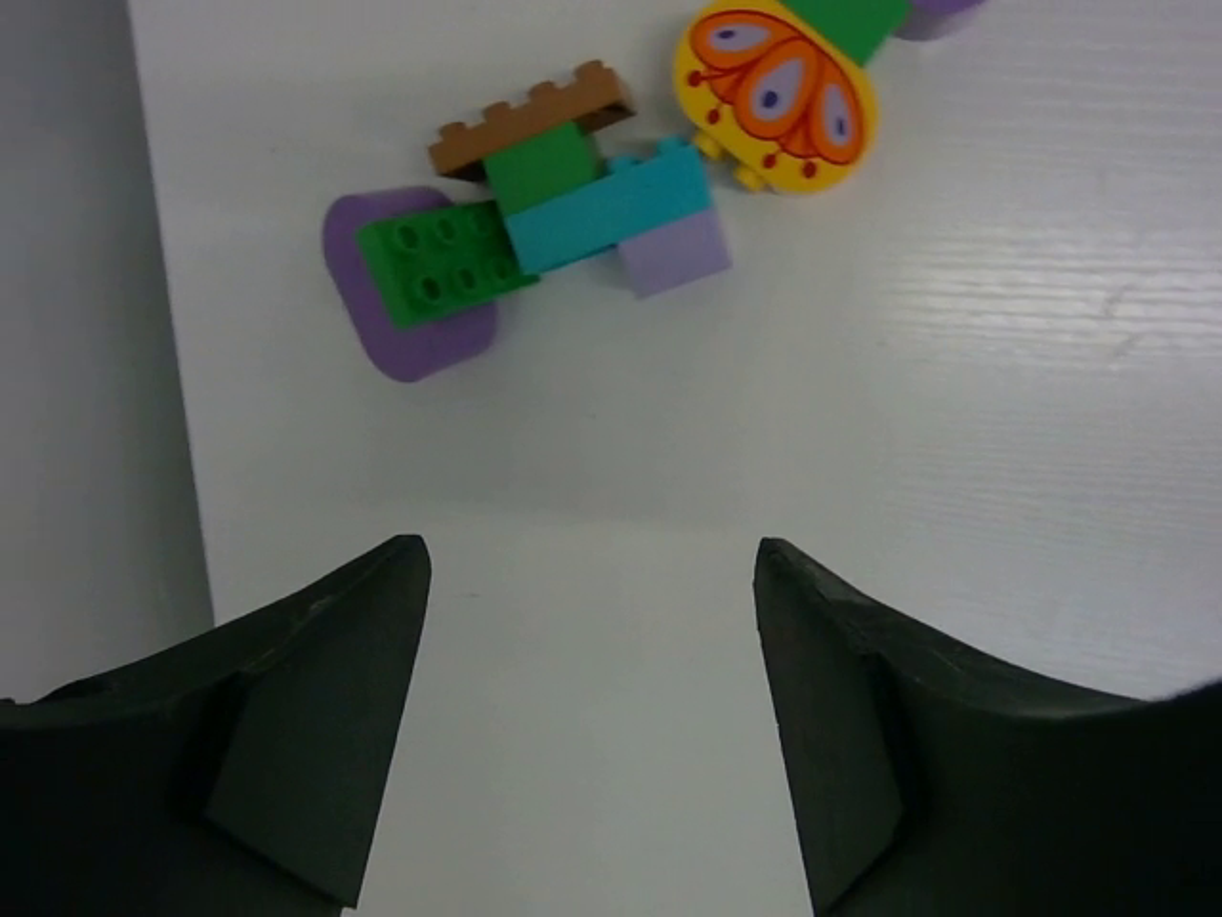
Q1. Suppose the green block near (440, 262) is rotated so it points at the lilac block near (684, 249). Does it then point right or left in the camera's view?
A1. Right

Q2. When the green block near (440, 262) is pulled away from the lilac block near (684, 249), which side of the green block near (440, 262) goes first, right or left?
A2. Left

